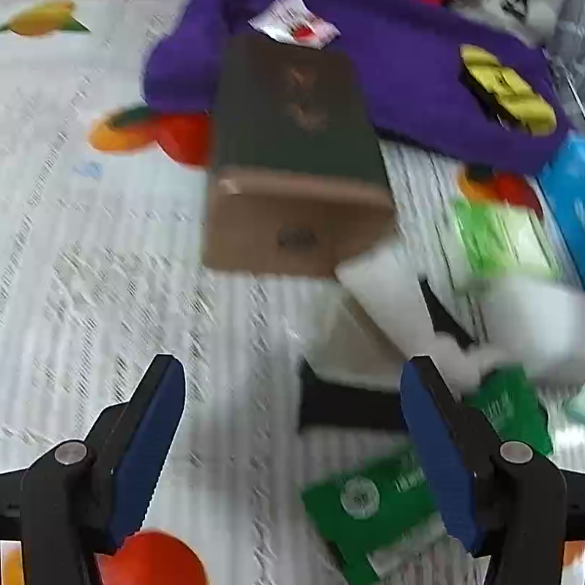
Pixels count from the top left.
Q: Do you know how wide the dark green box located at (x=293, y=151) is? Tell me briefly.
A: About 7.7 cm.
Q: how far away is the fruit-print bedspread located at (x=7, y=181) from the dark green box located at (x=293, y=151)
Tell me briefly.
A: That's roughly 16.1 cm.
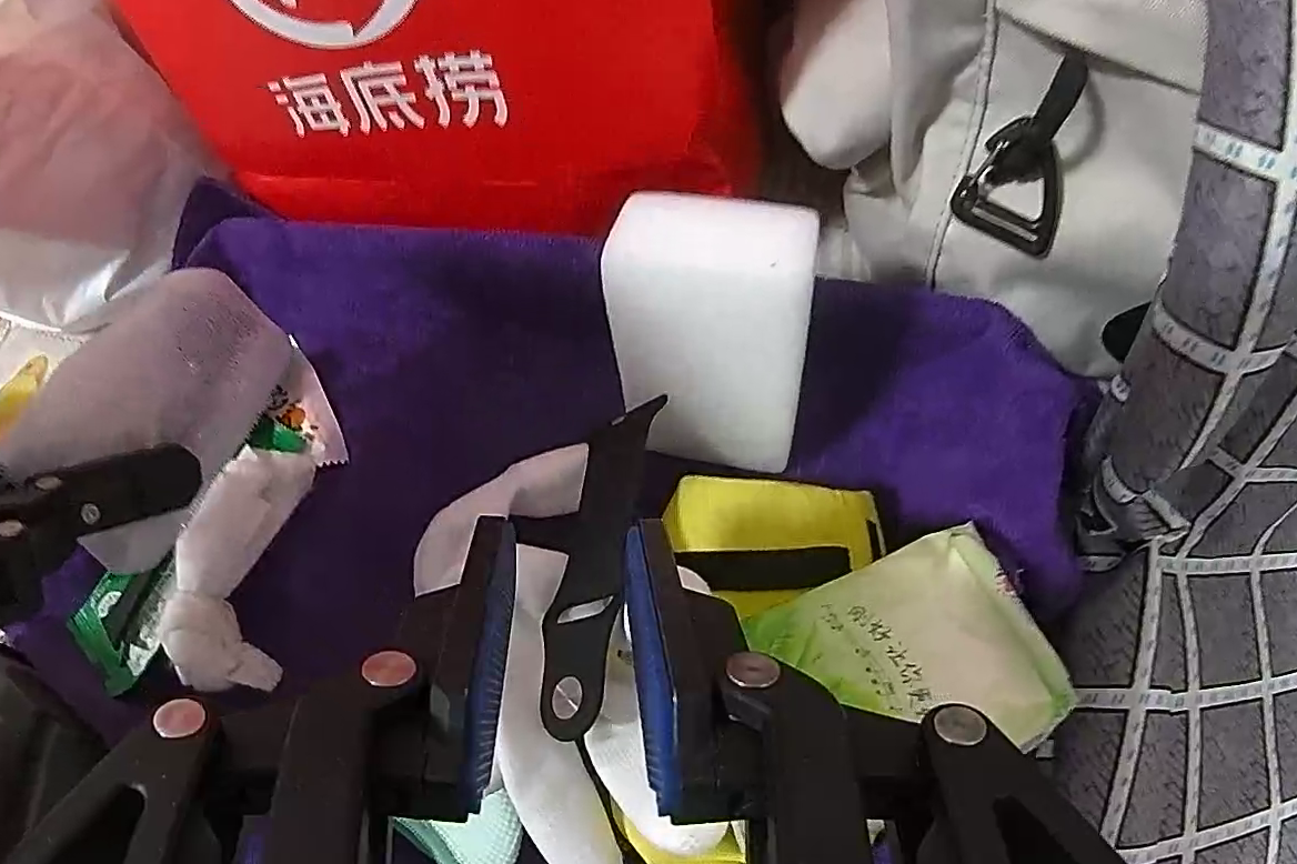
Q: Do you know how wide the white sponge block located at (x=711, y=331) is? Tell me briefly.
A: About 5.0 cm.
Q: how far away is the tissue pack located at (x=912, y=642) from the white sponge block located at (x=711, y=331)
Tell me briefly.
A: That's roughly 8.5 cm.
